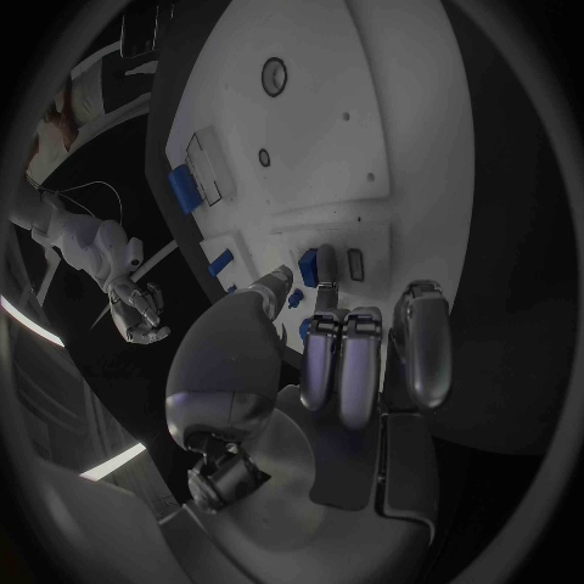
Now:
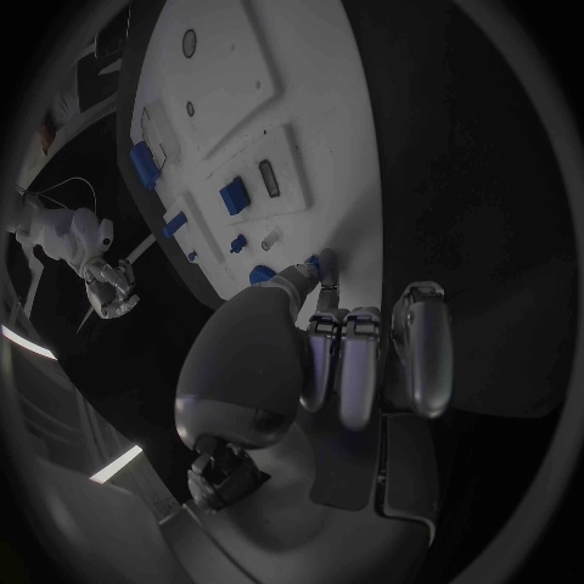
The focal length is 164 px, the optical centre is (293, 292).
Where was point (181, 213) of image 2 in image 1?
[228, 251]
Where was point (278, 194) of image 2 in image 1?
[361, 279]
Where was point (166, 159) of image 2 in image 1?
[220, 199]
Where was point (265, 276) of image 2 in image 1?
hidden
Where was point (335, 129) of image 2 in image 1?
[430, 244]
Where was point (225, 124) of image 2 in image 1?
[314, 195]
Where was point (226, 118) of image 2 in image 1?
[318, 190]
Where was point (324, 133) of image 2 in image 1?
[419, 244]
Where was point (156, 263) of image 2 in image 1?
[175, 271]
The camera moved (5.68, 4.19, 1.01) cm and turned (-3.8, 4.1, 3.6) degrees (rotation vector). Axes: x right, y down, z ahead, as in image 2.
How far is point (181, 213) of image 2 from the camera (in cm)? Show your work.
Same point in image 1: (228, 251)
Lens distortion: too large to triangulate
Depth: about 20.7 cm
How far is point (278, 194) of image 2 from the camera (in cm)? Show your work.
Same point in image 1: (361, 279)
Lens distortion: too large to triangulate
Depth: about 11.8 cm
